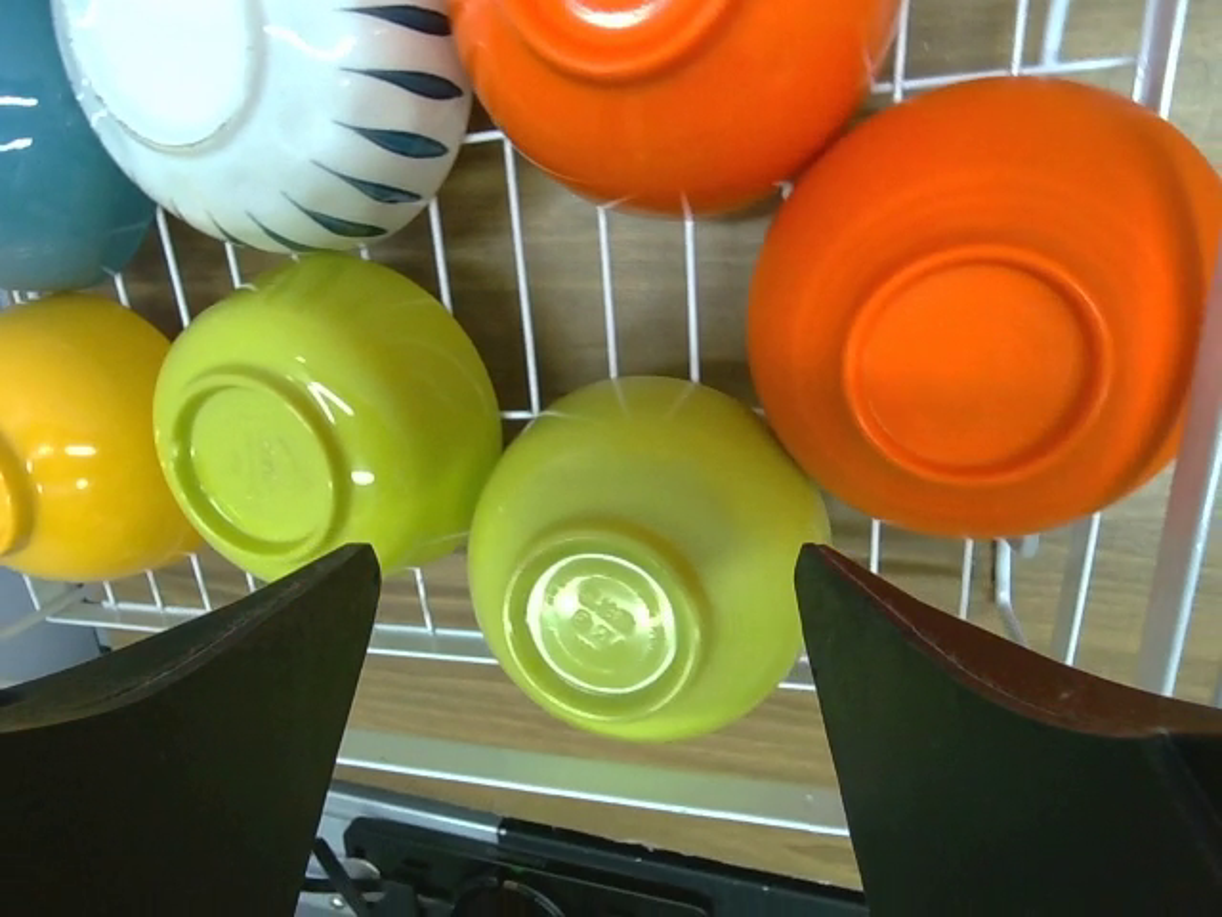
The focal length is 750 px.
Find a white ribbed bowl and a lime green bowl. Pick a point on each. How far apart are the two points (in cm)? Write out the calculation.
White ribbed bowl: at (268, 98), depth ~ 17.3 cm
Lime green bowl: at (652, 556), depth ~ 17.7 cm
Difference in the image plane ~ 14.0 cm
Depth difference = 17.7 - 17.3 = 0.4 cm
Distance = sqrt(difference in the image plane**2 + depth difference**2) = sqrt(14.0**2 + 0.4**2) = 14.0 cm
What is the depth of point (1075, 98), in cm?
14.9
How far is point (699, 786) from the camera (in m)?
0.20
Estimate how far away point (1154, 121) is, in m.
0.15
